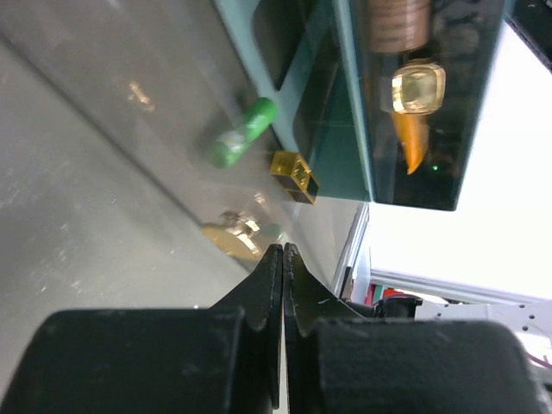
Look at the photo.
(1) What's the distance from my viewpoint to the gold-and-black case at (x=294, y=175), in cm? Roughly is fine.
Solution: 29 cm
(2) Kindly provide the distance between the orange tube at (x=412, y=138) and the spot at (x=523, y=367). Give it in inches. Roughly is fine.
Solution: 10 in
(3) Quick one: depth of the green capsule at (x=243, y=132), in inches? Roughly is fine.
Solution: 10 in
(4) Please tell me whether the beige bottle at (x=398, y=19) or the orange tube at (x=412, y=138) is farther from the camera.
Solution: The orange tube
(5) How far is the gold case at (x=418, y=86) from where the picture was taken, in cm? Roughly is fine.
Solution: 20 cm
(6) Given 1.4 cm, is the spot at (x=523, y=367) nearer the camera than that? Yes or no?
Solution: No
